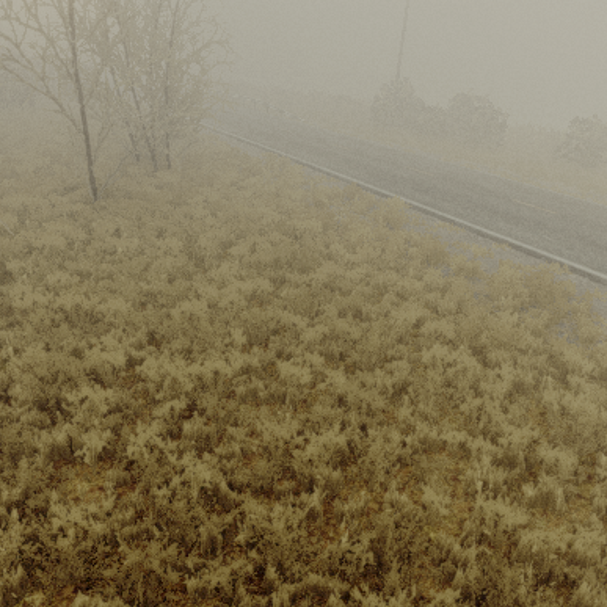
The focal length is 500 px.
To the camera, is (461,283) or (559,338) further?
(461,283)

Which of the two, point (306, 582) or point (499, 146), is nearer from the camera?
point (306, 582)

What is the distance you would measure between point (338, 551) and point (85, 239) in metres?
10.2

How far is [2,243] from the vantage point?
35.6ft

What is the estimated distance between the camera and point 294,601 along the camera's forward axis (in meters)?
5.03

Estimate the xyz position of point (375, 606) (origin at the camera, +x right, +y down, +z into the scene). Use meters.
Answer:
(0.65, 2.52, 4.61)

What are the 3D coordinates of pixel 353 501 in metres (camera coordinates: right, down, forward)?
(0.57, 2.05, 5.65)

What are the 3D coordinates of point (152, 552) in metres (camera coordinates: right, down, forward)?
(-1.25, 2.09, 4.83)

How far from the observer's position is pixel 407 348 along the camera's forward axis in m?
8.95

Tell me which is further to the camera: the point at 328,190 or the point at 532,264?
the point at 328,190

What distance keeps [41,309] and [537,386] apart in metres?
8.06

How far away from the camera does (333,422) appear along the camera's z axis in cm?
663

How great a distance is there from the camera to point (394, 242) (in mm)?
12357

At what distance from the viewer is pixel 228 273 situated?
403 inches

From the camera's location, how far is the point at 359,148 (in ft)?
83.2

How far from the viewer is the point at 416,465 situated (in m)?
6.09

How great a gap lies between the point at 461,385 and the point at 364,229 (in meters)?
6.36

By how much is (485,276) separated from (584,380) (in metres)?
4.31

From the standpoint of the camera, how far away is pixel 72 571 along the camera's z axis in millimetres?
5140

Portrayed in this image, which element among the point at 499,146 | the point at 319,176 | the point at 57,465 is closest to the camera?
the point at 57,465

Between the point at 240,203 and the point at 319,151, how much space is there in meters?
9.66

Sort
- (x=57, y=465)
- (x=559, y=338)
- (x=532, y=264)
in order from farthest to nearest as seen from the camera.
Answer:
(x=532, y=264), (x=559, y=338), (x=57, y=465)

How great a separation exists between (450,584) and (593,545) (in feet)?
4.77
